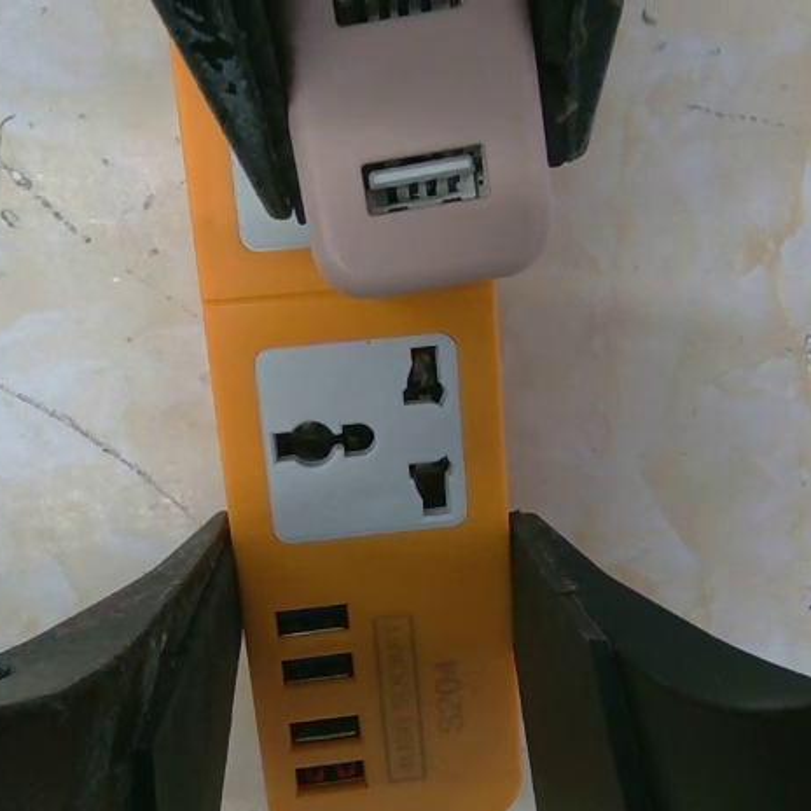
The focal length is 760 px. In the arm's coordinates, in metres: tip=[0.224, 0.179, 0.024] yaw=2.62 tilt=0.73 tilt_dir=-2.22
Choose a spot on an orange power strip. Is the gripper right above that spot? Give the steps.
Orange power strip: at (373, 610)
Where the gripper would land: (387, 528)
Offset right in the image ≈ -0.005 m
Offset up in the image ≈ -0.010 m
Image right, in the arm's axes = (cos(yaw), sin(yaw)) = (cos(2.62), sin(2.62)) = (-0.867, 0.498)
Image up, in the arm's axes = (-sin(yaw), cos(yaw)) = (-0.498, -0.867)
Move = offset right × image right + offset up × image up = -0.005 × (-0.867, 0.498) + (-0.010) × (-0.498, -0.867) = (0.009, 0.006) m
New position = tip + move = (0.224, 0.179) + (0.009, 0.006) = (0.233, 0.185) m
Length of the move = √(0.009² + 0.006²) = 0.011 m
Lined up (within 0.02 m)? 0.011 < 0.02, so yes
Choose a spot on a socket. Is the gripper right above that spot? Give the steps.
Socket: at (359, 401)
Where the gripper would land: (387, 528)
Offset right in the image ≈ -0.007 m
Offset up in the image ≈ 0.027 m
Image right, in the arm's axes = (cos(yaw), sin(yaw)) = (cos(2.62), sin(2.62)) = (-0.867, 0.498)
Image up, in the arm's axes = (-sin(yaw), cos(yaw)) = (-0.498, -0.867)
Move = offset right × image right + offset up × image up = -0.007 × (-0.867, 0.498) + 0.027 × (-0.498, -0.867) = (-0.007, -0.027) m
New position = tip + move = (0.224, 0.179) + (-0.007, -0.027) = (0.217, 0.152) m
Length of the move = √((-0.007)² + (-0.027)²) = 0.028 m
Lined up (within 0.02 m)? 0.028 ≥ 0.02, so no
